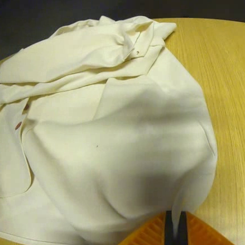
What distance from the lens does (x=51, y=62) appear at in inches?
11.52

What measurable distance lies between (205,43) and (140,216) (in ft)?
1.175

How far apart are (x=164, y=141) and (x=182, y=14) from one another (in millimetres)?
476

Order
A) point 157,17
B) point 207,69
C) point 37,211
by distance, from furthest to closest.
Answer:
point 157,17 > point 207,69 > point 37,211

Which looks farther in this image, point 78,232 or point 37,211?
point 37,211

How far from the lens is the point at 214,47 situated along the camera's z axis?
0.289 meters

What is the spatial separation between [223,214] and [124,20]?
0.524m

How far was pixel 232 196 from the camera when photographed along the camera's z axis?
0.419ft

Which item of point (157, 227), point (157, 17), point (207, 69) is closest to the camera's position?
point (157, 227)

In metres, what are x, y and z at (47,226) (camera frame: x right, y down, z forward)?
(-0.088, 0.114, 0.146)

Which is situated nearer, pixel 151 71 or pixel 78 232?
pixel 78 232

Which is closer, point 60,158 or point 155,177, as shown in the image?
point 155,177

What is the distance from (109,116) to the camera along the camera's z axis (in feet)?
0.662

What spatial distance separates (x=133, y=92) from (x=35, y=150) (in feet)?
0.466

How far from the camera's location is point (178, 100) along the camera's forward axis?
19.9cm

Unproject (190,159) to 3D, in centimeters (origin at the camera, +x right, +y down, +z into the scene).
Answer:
(6.1, 3.8, 15.1)

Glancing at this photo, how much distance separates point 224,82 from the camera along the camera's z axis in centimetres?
22.1

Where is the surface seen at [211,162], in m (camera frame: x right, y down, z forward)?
(0.082, 0.042, 0.147)

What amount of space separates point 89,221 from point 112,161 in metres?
0.067

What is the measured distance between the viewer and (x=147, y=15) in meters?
0.446

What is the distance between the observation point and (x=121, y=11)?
0.443 meters

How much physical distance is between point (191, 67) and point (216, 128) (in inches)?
5.18

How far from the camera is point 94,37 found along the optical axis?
1.003 feet
